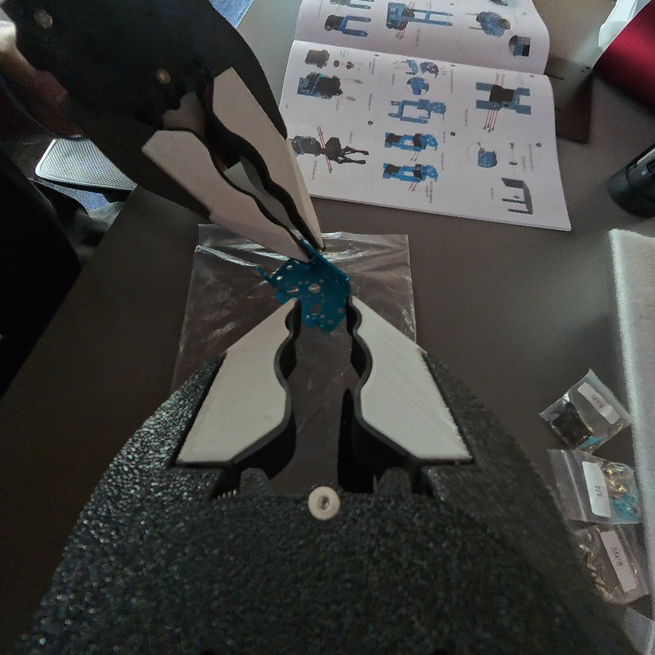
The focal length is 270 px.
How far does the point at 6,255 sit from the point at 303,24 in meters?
0.375

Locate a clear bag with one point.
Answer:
(239,300)

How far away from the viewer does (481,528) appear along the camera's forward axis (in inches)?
1.90

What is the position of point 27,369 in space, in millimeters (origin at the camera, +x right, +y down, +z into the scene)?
(-206, 29, 188)

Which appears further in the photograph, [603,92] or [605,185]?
[603,92]

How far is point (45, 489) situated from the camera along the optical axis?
167 mm

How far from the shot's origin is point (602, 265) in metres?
0.243

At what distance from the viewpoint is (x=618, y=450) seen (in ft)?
0.637

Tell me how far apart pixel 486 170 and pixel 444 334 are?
7.11 inches

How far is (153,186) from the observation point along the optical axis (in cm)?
13.9

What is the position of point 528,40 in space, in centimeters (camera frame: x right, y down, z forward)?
(22.9, -32.7, 31.3)

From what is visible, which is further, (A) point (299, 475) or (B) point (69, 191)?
(B) point (69, 191)

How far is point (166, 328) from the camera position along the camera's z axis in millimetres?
203

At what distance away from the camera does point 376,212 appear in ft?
0.813

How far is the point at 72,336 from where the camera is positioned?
0.197 meters

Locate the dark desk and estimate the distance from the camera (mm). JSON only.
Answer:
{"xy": [496, 301], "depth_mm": 226}

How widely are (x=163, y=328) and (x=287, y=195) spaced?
13.2 cm

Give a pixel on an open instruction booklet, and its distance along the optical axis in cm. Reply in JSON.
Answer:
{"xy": [425, 124], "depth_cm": 28.3}

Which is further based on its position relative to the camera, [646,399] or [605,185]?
[605,185]

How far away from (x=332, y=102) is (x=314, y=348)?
261 millimetres
